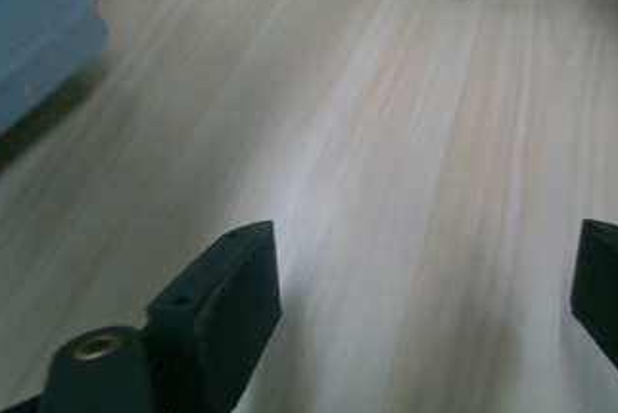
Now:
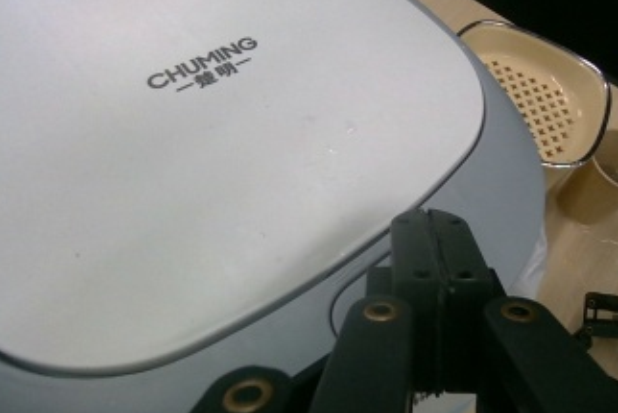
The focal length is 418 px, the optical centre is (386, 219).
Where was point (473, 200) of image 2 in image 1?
out of view
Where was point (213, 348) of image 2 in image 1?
out of view
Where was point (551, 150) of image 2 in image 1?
out of view
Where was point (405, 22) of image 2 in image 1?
out of view
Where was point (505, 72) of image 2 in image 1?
out of view
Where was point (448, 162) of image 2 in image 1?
out of view
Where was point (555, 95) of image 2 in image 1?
out of view
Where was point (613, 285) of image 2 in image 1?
out of view
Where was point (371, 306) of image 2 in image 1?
on the gripper
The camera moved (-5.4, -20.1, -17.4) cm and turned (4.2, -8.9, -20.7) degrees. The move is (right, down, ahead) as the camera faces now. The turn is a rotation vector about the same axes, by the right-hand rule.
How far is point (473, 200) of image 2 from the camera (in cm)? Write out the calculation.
In image 1: out of view, so can't triangulate
Depth by eye ≈ 13.1 cm
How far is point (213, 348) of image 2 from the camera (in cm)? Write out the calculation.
In image 1: out of view, so can't triangulate
Depth by eye ≈ 9.8 cm
